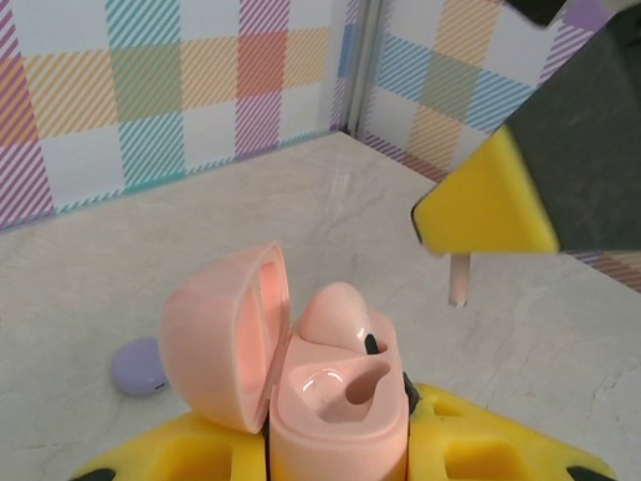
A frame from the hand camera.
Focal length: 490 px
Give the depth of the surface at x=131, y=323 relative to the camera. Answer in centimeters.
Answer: 44.3 centimeters from the camera.
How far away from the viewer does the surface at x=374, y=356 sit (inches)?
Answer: It's roughly 3.2 inches from the lens.
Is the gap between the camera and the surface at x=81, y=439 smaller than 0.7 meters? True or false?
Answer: true
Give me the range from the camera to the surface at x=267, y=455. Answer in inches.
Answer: It's roughly 2.8 inches from the lens.
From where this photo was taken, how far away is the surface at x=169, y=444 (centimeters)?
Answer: That's 6.8 centimeters.
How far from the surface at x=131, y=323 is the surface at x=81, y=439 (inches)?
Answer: Looks like 4.4 inches.
